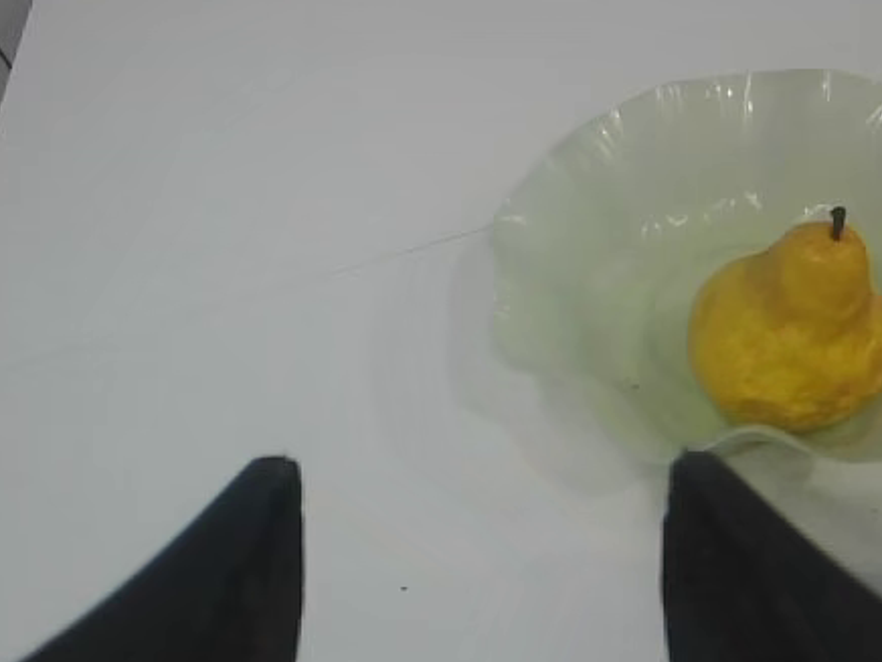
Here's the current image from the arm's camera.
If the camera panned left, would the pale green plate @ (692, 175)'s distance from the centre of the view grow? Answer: yes
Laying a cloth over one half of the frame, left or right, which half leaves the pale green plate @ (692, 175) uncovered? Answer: left
